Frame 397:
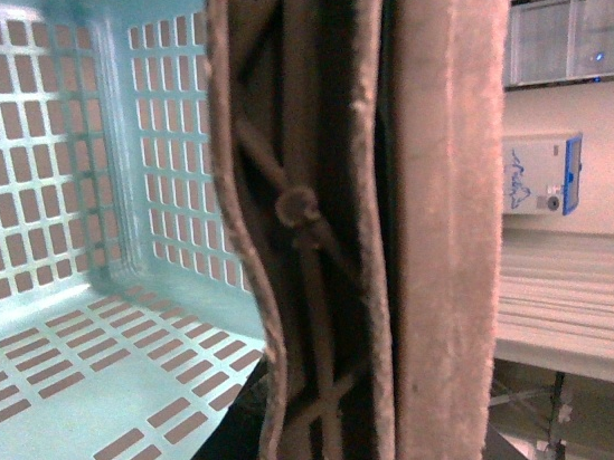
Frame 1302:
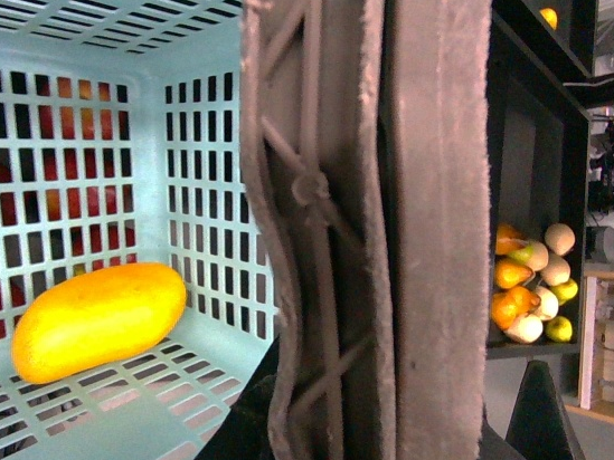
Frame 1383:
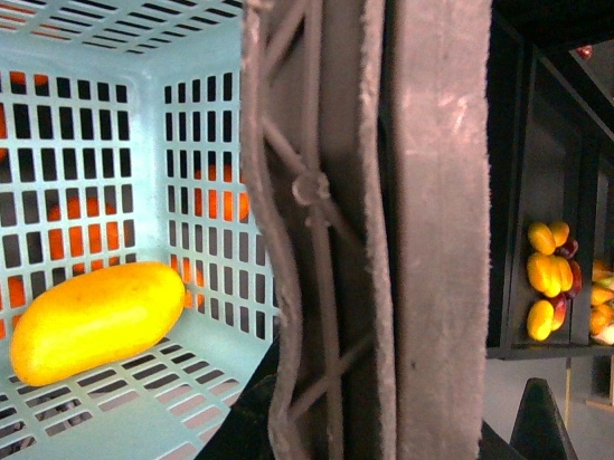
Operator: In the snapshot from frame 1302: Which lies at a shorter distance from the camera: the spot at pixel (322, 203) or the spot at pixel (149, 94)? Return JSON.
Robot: {"answer": "spot at pixel (322, 203)"}
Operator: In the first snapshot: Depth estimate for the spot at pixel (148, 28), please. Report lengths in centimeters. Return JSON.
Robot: {"answer_cm": 28.6}
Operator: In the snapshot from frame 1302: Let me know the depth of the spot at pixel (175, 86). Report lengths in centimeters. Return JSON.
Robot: {"answer_cm": 32.2}
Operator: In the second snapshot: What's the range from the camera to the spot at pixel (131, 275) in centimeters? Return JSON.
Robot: {"answer_cm": 30.9}
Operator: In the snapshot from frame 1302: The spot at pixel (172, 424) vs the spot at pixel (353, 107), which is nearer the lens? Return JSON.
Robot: {"answer": "spot at pixel (353, 107)"}
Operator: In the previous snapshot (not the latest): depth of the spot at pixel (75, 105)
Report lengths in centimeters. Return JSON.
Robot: {"answer_cm": 29.6}
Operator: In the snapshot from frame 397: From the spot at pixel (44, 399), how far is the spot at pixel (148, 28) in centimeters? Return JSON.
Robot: {"answer_cm": 23.3}
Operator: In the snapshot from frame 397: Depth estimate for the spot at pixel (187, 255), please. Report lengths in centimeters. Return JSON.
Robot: {"answer_cm": 33.0}
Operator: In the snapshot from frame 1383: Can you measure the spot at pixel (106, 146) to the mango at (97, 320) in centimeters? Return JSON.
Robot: {"answer_cm": 12.2}
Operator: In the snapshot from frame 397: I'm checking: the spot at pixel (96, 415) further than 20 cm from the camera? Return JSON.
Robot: {"answer": true}
